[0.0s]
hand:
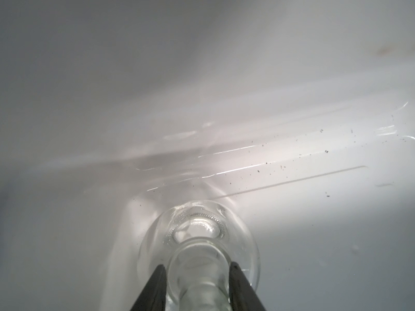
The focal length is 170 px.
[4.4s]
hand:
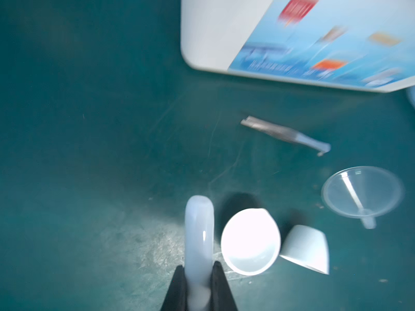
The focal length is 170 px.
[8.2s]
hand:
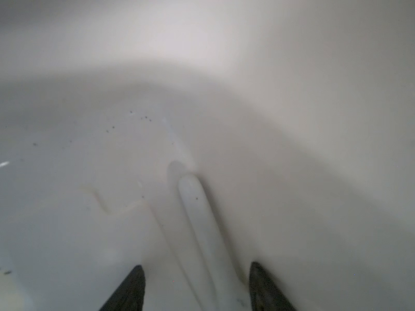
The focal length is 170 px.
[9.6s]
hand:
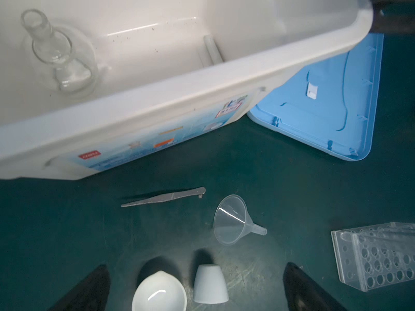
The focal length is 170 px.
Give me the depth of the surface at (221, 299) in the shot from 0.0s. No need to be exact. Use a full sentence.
The camera's distance to the surface at (221, 299) in the shot from 0.0s comes out to 74 millimeters.
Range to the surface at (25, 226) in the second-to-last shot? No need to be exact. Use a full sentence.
The distance between the lens and the surface at (25, 226) in the second-to-last shot is 68 millimeters.
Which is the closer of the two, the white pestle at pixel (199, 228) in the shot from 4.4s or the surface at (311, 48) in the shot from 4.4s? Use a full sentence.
Checking the white pestle at pixel (199, 228) in the shot from 4.4s against the surface at (311, 48) in the shot from 4.4s, the one with less depth is the white pestle at pixel (199, 228) in the shot from 4.4s.
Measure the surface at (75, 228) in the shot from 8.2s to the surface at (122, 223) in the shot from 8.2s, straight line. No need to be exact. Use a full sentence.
Measured point to point, the surface at (75, 228) in the shot from 8.2s and the surface at (122, 223) in the shot from 8.2s are 21 millimeters apart.
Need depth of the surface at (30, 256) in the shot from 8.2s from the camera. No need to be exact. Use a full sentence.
The distance from the camera to the surface at (30, 256) in the shot from 8.2s is 68 millimeters.
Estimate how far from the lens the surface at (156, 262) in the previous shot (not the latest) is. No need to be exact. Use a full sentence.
The scene depth at the surface at (156, 262) in the previous shot (not the latest) is 92 millimeters.
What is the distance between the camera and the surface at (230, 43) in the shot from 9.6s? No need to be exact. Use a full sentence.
The surface at (230, 43) in the shot from 9.6s appears at a camera distance of 276 millimeters.
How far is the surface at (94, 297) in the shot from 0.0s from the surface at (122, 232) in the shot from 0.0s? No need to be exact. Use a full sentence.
From the surface at (94, 297) in the shot from 0.0s to the surface at (122, 232) in the shot from 0.0s it is 60 millimeters.
